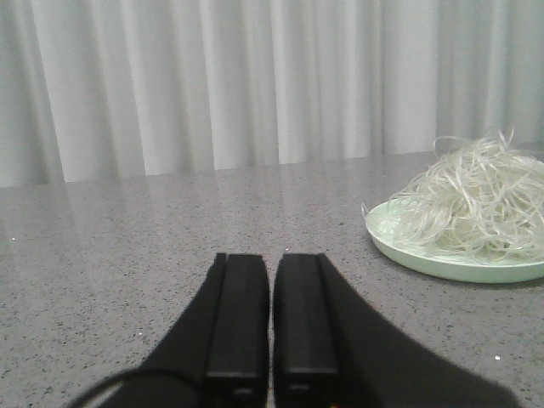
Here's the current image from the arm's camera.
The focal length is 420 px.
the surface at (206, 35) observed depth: 73 centimetres
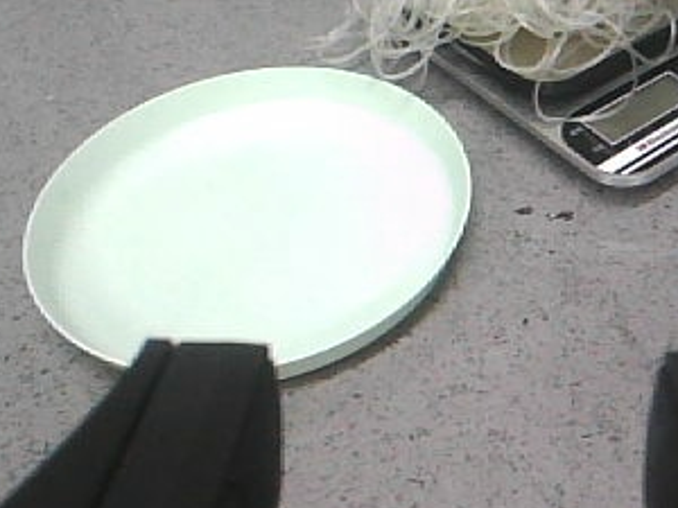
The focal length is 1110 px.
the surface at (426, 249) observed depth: 44 centimetres
